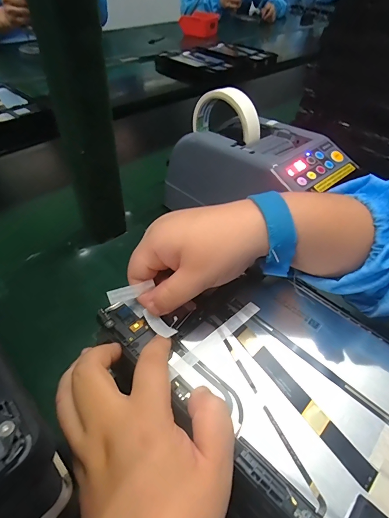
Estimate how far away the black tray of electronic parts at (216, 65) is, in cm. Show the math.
Edge pixels: (159, 73), (274, 53)
Actual size ≈ 38.8 cm
Size in pixels = √((274 − 159)² + (73 − 53)²) = 117 px
Focal length ≈ 320 px
Distance = focal length × actual size ÷ size in pixels = 320 × 38.8 ÷ 117 = 106.1 cm
